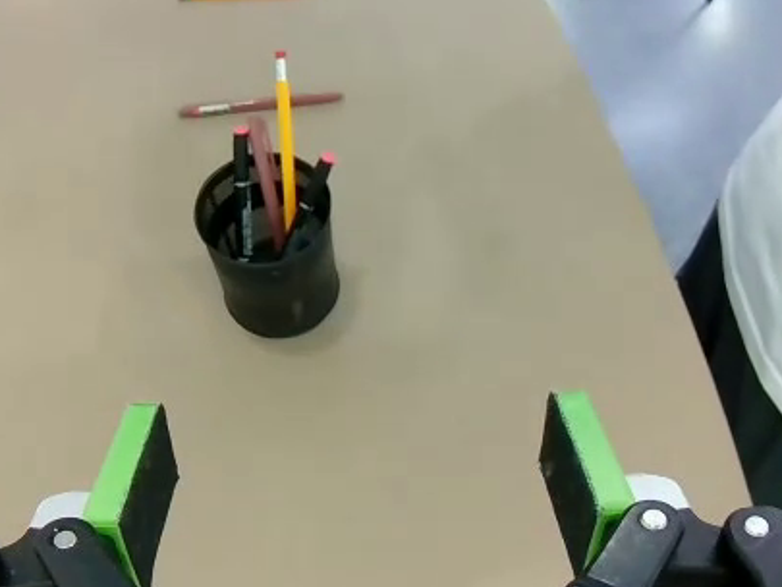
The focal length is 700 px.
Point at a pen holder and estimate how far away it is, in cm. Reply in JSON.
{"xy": [279, 296], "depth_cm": 42.3}
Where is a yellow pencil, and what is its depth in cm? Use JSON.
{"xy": [288, 170], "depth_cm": 42.5}
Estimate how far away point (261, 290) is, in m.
0.415
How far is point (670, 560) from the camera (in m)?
0.087
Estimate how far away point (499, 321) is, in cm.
47.3
